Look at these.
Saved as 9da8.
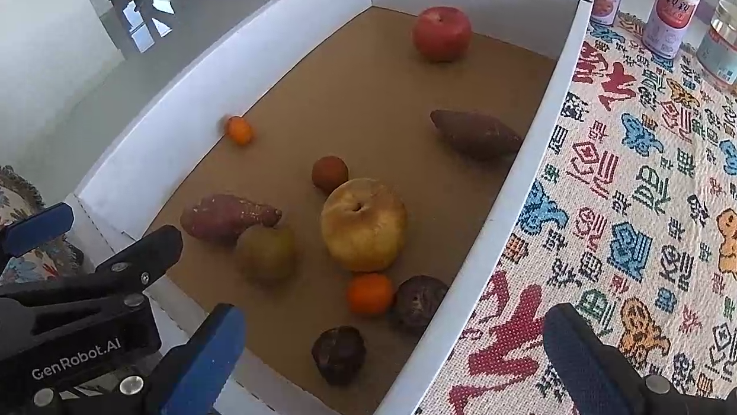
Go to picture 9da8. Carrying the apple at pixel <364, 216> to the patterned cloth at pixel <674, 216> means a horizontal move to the right in the frame.
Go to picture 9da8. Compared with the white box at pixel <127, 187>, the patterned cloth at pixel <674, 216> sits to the right in the photo.
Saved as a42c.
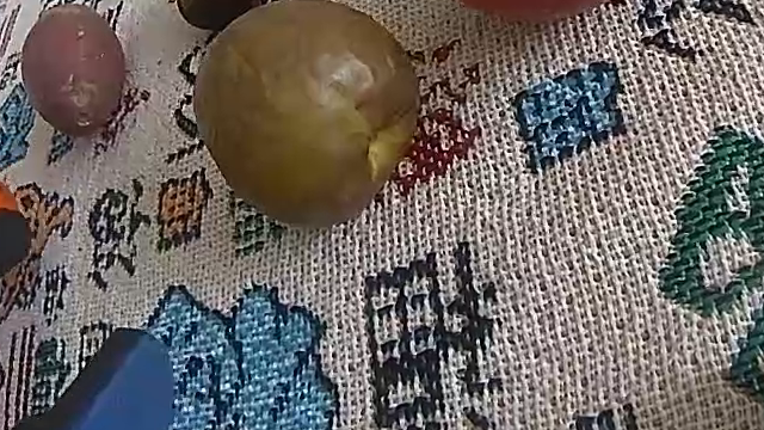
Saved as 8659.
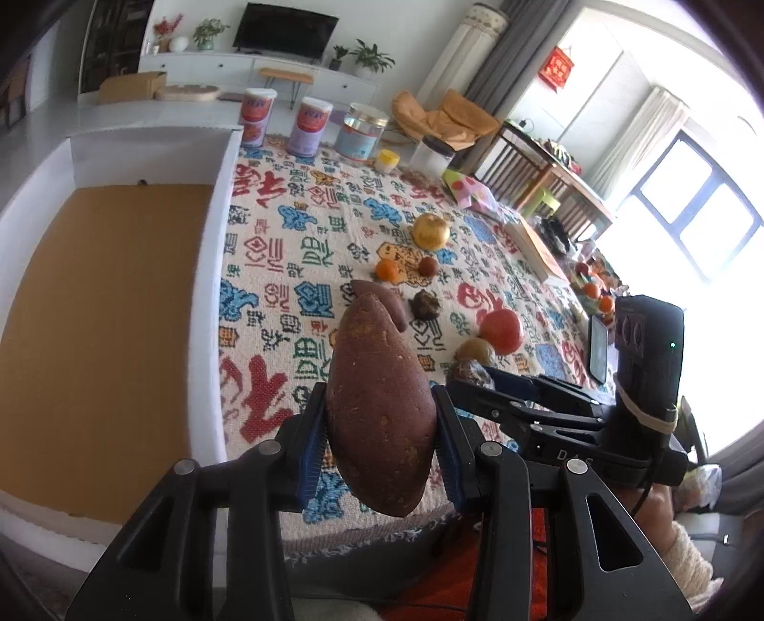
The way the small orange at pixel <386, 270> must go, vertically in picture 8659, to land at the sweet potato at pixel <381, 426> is down.
